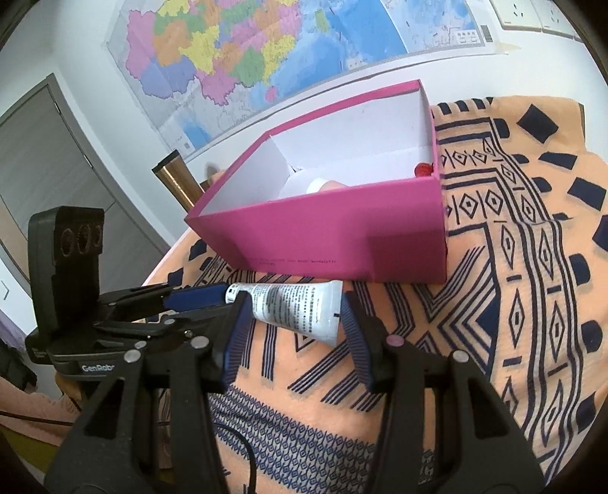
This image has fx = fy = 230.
Q: How far is the spot at (x=104, y=286) to the spot at (x=182, y=212) in centimetres?
A: 72.0
Q: Tell me which of the spot at (x=104, y=286) and the spot at (x=287, y=87) is more distant from the lens.
A: spot at (x=104, y=286)
Q: How far away from the viewer does the spot at (x=241, y=109) sit in centimetres?
A: 46.8
Q: What depth would a depth sensor at the camera report for the spot at (x=401, y=126) in centimetres?
A: 29.5
Q: The spot at (x=182, y=280) vs the spot at (x=182, y=212): is the first one nearer the camera? Reply YES or NO.
A: YES.
